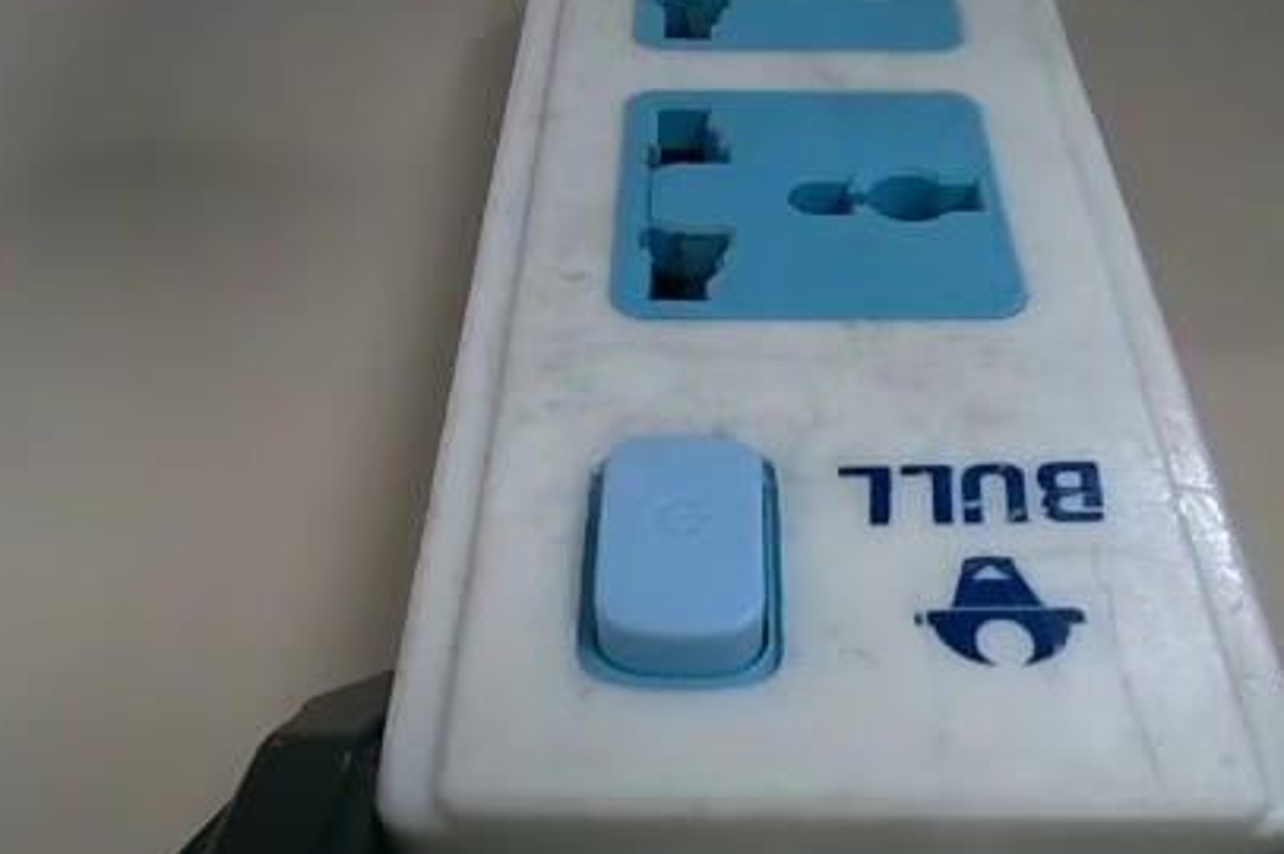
how wide the blue switch is? I need it in cm. Answer: 1.2cm
Depth reading at the power strip? I need it in cm. Answer: 7.8cm
Report the point-to-point distance between the power strip at (836, 675) and the blue switch at (681, 539). I need it in cm. Answer: 1.3cm
